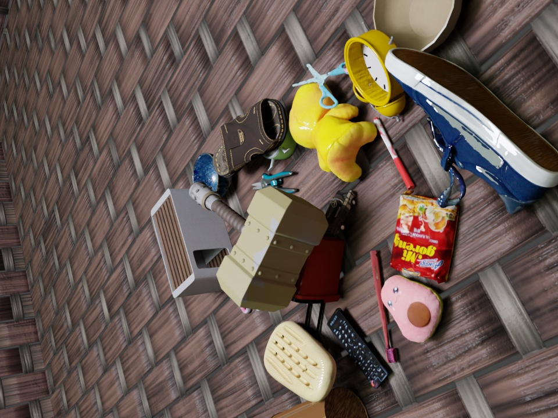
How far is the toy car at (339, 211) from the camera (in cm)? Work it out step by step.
Edges: (348, 190), (330, 237)
Actual size across the line of sight: about 9.0 cm
Size in pixels = sqrt((348 - 330)^2 + (237 - 190)^2) = 50 px
Focal length: about 530 px
Distance = focal length * actual size / size in pixels = 530 * 9.0 / 50 = 95.4 cm
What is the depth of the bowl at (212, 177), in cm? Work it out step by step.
Edges: (194, 163), (231, 184)
Actual size across the line of sight: about 9.7 cm
Size in pixels = sqrt((231 - 194)^2 + (184 - 163)^2) = 43 px
Distance = focal length * actual size / size in pixels = 530 * 9.7 / 43 = 119.6 cm
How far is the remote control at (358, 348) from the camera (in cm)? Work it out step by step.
Edges: (332, 314), (383, 382)
Actual size across the line of sight: about 15.1 cm
Size in pixels = sqrt((383 - 332)^2 + (382 - 314)^2) = 85 px
Distance = focal length * actual size / size in pixels = 530 * 15.1 / 85 = 94.2 cm
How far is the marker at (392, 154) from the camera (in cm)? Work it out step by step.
Edges: (375, 117), (412, 191)
Actual size across the line of sight: about 13.5 cm
Size in pixels = sqrt((412 - 375)^2 + (191 - 117)^2) = 83 px
Distance = focal length * actual size / size in pixels = 530 * 13.5 / 83 = 86.2 cm
